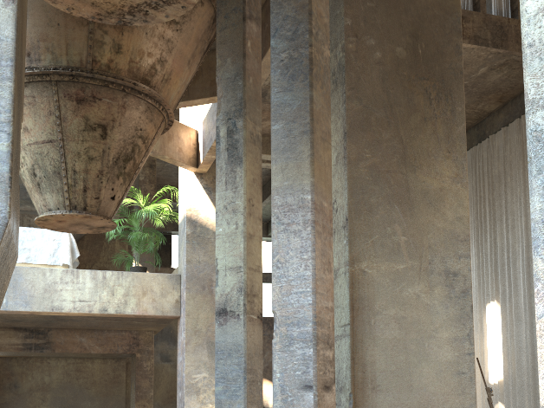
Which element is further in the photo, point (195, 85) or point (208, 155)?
point (208, 155)

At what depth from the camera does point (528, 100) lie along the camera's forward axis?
2.50 m

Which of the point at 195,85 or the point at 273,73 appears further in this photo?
the point at 195,85

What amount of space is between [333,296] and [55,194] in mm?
3777

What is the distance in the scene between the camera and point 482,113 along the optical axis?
20043 millimetres

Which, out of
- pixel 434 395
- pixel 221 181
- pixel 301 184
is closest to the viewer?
pixel 301 184

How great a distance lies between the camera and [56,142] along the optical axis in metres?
7.72

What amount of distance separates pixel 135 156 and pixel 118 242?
21.3 metres

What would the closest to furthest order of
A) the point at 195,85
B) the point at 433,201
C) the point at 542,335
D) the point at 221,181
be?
1. the point at 542,335
2. the point at 433,201
3. the point at 221,181
4. the point at 195,85

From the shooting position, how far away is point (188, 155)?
12687mm

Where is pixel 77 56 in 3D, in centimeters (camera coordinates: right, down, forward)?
(-183, -136, 760)

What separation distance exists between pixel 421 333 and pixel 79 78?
13.4 feet

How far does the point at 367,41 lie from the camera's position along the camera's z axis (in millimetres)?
6431

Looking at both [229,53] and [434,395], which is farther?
[229,53]

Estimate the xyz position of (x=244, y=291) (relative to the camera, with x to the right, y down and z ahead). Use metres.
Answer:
(-0.24, 0.77, 6.71)

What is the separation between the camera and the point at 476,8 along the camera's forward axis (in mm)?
15745

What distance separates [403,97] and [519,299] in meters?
12.6

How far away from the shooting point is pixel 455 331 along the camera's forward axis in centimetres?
597

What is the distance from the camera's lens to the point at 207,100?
10.2 metres

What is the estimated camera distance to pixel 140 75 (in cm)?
792

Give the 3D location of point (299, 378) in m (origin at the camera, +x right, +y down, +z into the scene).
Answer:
(0.17, 1.12, 4.81)

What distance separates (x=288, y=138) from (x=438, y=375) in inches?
87.2

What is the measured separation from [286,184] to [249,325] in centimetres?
192
